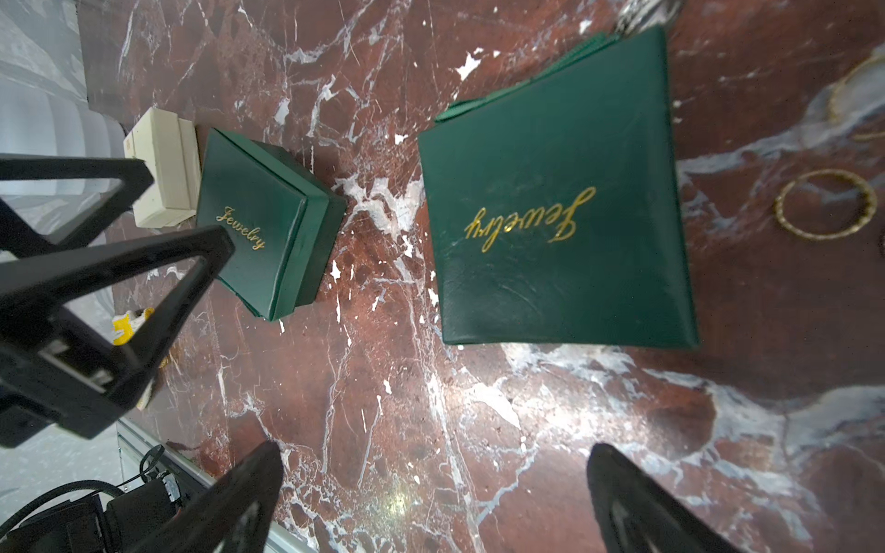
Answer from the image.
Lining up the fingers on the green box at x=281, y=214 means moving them 90 mm left and 37 mm up.
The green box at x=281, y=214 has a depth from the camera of 184 mm.
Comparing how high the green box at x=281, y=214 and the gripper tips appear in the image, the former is higher.
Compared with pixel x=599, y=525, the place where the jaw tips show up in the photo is higher.
